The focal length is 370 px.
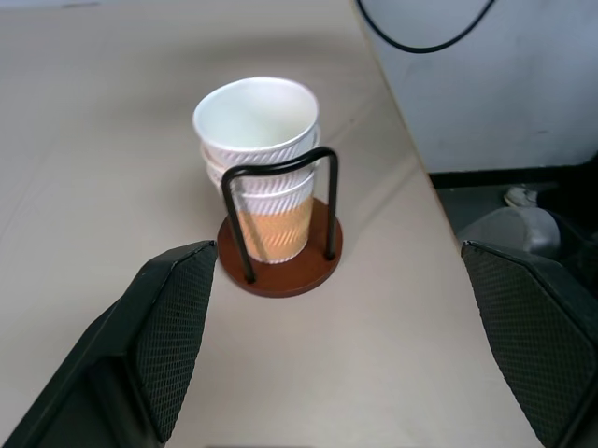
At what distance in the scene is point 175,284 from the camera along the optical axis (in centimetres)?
7.5

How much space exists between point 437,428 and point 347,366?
0.211 ft

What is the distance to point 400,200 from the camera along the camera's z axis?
1.080 feet

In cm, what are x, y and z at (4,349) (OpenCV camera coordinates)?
(-20.9, 8.8, 25.6)

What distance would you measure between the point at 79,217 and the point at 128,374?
32.1cm

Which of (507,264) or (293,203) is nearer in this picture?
(507,264)

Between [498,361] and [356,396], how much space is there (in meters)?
0.17

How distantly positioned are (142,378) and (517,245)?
0.48m

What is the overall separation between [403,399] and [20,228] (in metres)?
0.34

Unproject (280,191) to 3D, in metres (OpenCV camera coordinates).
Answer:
(-0.011, -0.020, 0.218)

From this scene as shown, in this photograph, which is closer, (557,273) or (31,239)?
(557,273)

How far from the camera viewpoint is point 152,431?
0.218ft

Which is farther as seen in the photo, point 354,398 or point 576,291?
point 354,398

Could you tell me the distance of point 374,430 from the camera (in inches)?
8.74

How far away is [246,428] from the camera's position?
22.3cm

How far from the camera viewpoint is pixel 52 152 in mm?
382

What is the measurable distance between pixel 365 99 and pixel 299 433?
0.34m

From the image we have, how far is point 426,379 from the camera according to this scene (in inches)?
9.37

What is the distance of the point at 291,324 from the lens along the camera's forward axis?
26.3 centimetres

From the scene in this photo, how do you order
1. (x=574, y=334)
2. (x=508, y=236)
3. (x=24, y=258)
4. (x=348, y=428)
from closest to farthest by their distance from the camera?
(x=574, y=334)
(x=348, y=428)
(x=24, y=258)
(x=508, y=236)

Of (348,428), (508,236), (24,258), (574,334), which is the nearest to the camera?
(574,334)

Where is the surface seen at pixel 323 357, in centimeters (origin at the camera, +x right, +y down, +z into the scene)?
(1.6, 9.0, 24.9)

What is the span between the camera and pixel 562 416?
6.4 cm
